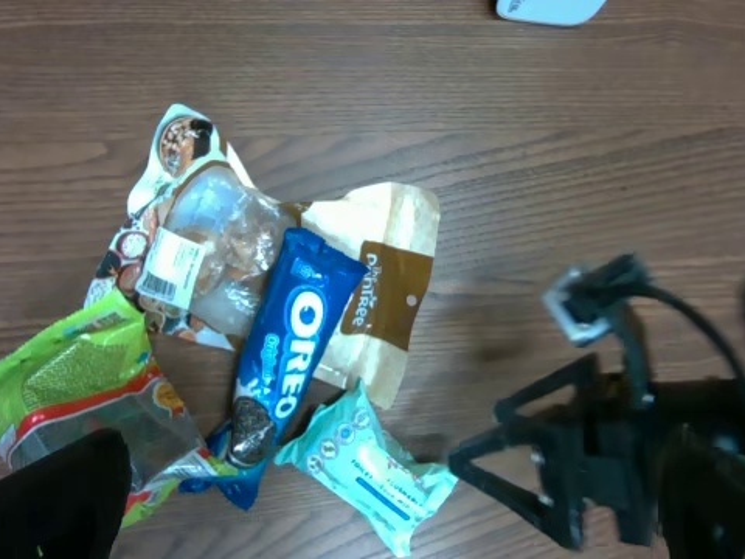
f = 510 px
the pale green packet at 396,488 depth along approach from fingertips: 17.7cm
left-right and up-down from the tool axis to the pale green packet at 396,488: right by 0.7cm / down by 20.8cm
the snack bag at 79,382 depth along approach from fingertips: 17.7cm
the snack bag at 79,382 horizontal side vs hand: left
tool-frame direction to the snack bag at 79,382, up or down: down
